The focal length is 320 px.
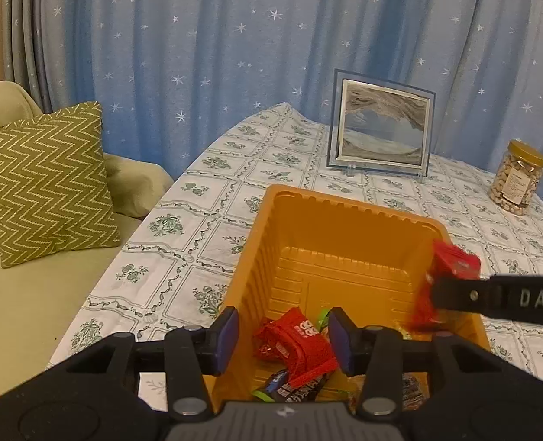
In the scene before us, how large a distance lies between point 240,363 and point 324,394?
0.075 metres

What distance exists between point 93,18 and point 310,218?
37.66 inches

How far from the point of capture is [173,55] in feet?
2.601

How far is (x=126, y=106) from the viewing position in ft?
3.140

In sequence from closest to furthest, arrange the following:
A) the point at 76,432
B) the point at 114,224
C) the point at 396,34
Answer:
the point at 76,432 → the point at 396,34 → the point at 114,224

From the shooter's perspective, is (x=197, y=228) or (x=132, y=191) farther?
(x=132, y=191)

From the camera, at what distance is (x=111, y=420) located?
0.050 metres

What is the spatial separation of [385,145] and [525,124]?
20.87 inches

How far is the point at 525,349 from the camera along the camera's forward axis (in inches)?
10.66

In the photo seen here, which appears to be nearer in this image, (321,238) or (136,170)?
(321,238)

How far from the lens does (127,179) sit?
34.30 inches

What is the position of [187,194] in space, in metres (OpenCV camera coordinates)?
(-0.118, -0.038, 0.444)

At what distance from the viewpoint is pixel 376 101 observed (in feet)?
1.751

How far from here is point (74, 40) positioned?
83.2cm

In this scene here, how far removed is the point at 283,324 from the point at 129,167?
2.657 ft

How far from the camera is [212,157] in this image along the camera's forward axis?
541mm

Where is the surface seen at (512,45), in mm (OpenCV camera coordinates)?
(654, -496, 603)
